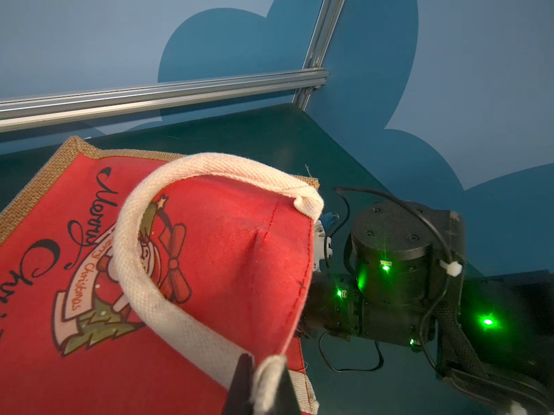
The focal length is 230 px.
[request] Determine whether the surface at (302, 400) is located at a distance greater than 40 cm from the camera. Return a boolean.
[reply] false
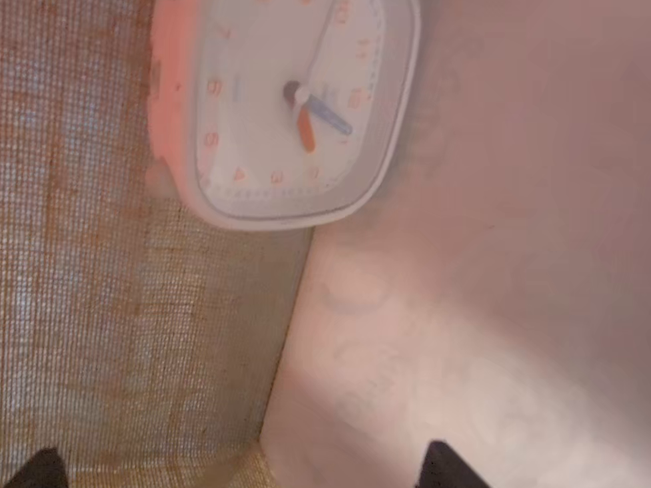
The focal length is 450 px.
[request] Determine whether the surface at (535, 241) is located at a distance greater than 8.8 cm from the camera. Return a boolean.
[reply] true
